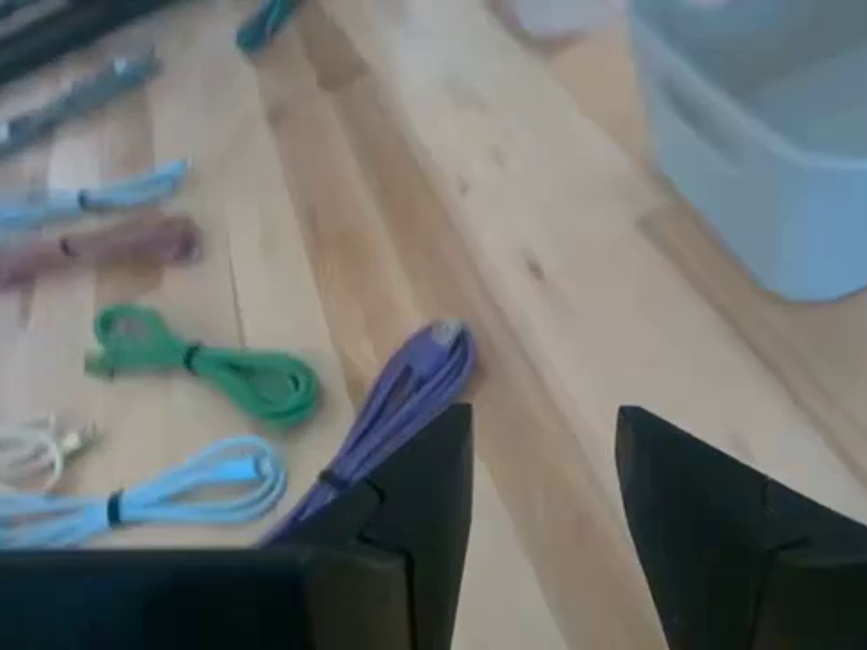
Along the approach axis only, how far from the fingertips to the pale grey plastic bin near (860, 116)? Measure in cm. 19.5 centimetres.
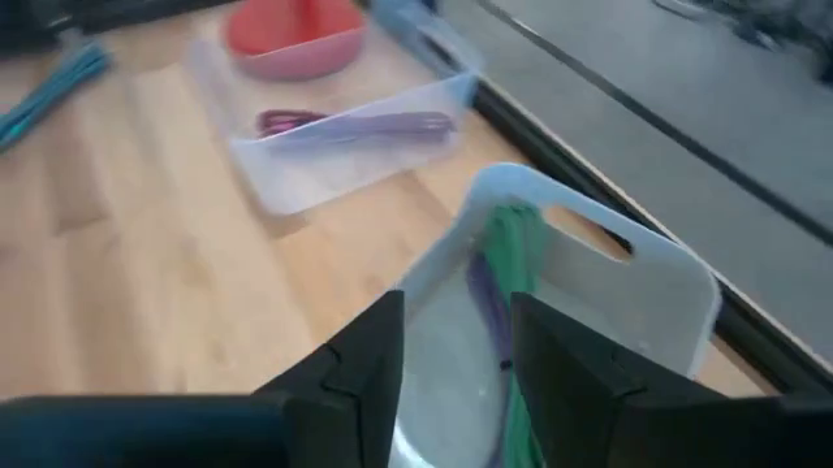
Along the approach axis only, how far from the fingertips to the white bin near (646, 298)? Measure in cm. 12.9 centimetres.
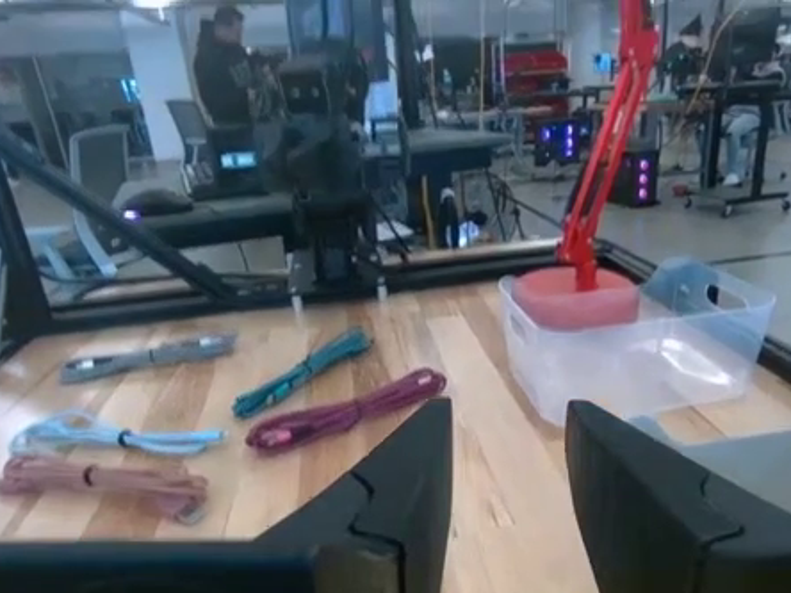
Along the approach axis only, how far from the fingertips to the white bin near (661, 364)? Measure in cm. 30.8 centimetres.
